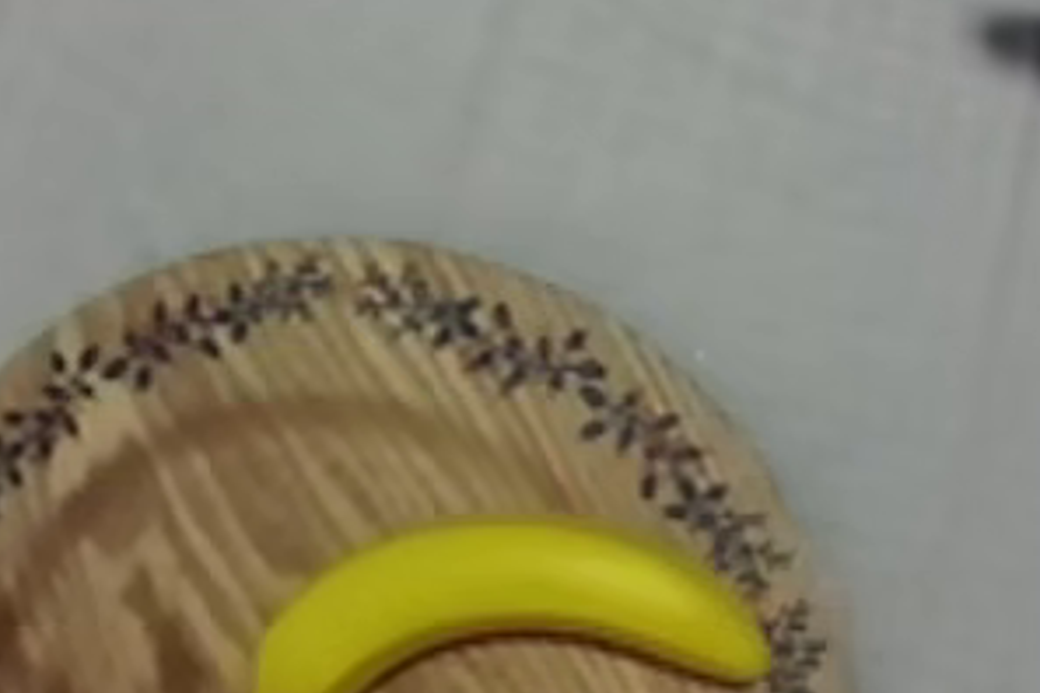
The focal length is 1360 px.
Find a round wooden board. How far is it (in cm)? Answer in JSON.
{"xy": [313, 393], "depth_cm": 42.5}
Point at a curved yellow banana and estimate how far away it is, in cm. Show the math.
Pixel: (470, 579)
Edge pixels: (257, 684), (713, 574)
Apparent span = √((713 - 257)² + (684 - 574)²) = 469 px
True span ≈ 13.7 cm
Distance from the camera = focal length · true span / apparent span = 1360 · 13.7 / 469 = 39.7 cm
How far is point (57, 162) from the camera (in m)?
0.471
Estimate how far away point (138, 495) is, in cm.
42.5
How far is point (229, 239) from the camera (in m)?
0.453
